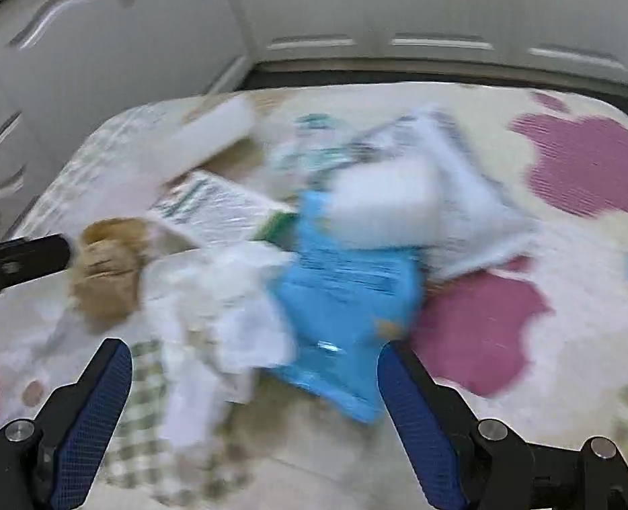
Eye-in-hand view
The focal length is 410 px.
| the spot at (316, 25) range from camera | 49.4 inches |
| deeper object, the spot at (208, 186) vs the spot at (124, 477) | the spot at (208, 186) |
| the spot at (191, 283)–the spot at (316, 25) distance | 52.0 inches |
